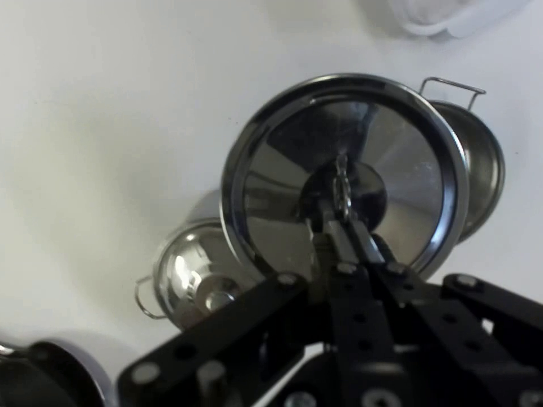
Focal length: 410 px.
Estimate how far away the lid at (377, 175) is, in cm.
17.7
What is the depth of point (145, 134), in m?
0.306
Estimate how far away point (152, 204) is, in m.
0.325
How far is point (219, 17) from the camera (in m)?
0.272
